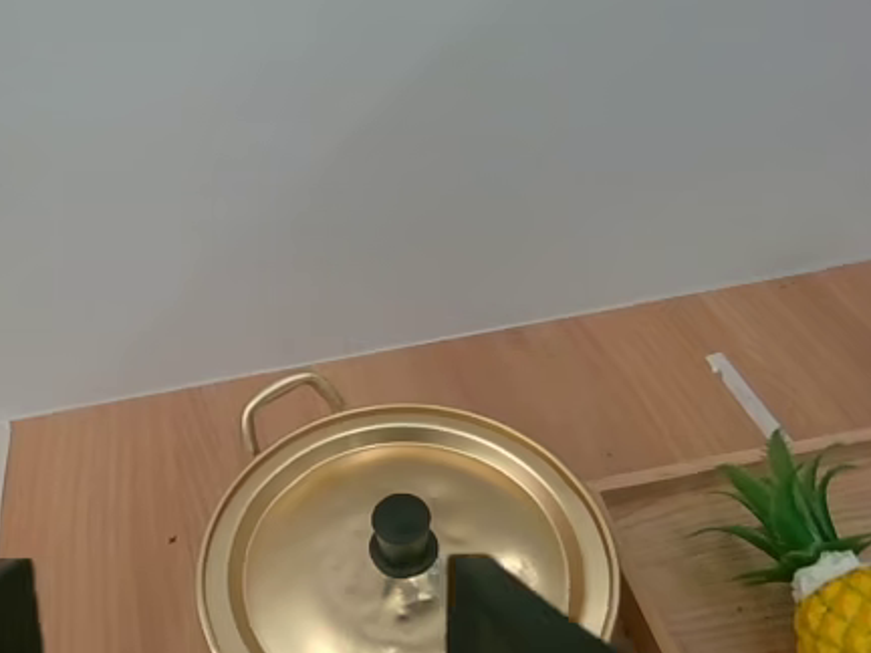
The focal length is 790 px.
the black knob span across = 2.3 centimetres.
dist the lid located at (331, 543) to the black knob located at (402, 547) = 4.0 centimetres.
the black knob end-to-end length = 3.4 centimetres.
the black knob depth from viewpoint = 30.1 centimetres.
